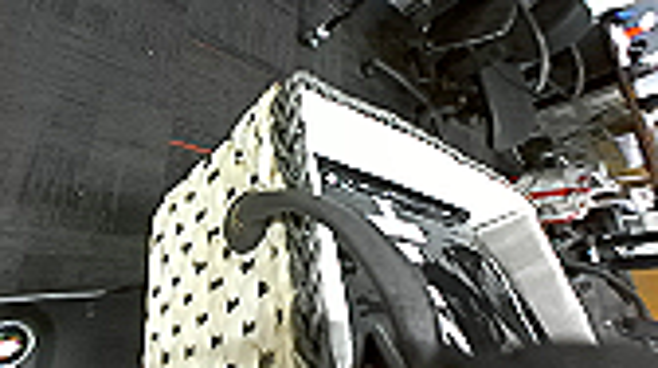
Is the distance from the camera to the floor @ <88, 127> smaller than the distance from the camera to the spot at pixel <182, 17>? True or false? true
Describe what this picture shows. A cream woven basket with a white lining, a dark handle and dark items inside sits on a dark grey carpet, with black chairs and clutter behind it.
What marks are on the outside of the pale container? Small dark specks on a cream weave
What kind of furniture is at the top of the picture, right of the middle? It looks like black office chairs.
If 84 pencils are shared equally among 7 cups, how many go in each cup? Each cup gets 12 pencils.
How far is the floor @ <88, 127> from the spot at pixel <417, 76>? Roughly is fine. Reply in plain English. Around 1.56 m, point to point.
